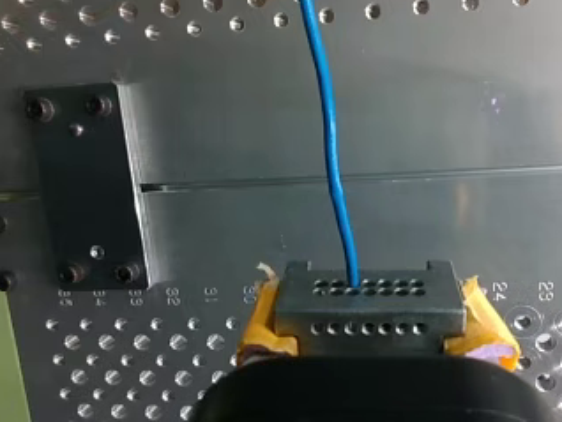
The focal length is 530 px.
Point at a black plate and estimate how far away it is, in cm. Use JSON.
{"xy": [89, 184], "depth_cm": 25.7}
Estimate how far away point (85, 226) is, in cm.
26.3
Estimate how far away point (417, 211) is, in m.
0.241
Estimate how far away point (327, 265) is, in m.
0.253
